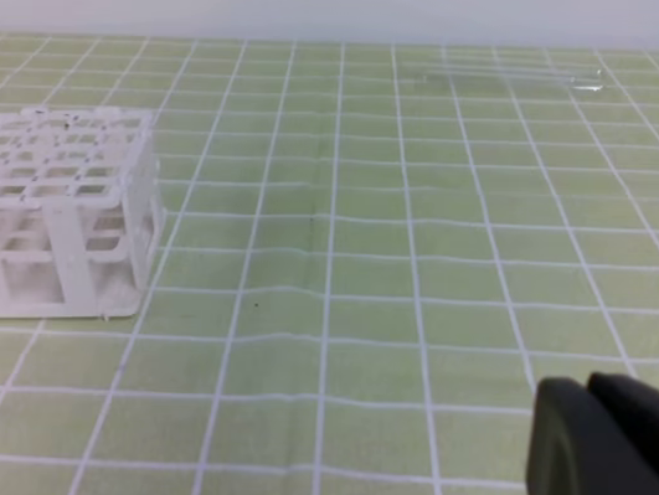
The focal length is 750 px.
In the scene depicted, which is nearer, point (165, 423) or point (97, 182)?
point (165, 423)

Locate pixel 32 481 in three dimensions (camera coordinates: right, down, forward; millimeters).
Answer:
(-112, 89, 280)

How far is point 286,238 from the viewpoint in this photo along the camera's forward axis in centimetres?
43.4

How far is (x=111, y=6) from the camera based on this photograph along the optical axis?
73.7 cm

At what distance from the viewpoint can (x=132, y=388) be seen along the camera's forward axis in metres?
0.32

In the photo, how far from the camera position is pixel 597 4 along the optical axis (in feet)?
2.32

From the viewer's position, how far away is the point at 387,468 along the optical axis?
11.47 inches

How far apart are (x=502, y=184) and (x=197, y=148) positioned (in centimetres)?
21.0

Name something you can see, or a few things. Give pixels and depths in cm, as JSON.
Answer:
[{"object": "rack", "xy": [31, 211], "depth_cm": 33.1}]

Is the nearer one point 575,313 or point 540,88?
point 575,313

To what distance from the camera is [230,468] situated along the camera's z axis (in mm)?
289

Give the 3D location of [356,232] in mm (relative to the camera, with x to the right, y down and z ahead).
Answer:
(16, -9, 442)

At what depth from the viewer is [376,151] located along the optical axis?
0.53m

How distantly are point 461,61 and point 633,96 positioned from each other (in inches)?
5.86

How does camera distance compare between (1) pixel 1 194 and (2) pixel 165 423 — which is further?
(1) pixel 1 194

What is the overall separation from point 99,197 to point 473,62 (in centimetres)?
44.6

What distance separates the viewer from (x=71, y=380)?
32.8 centimetres

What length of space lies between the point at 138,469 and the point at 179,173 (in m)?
0.26
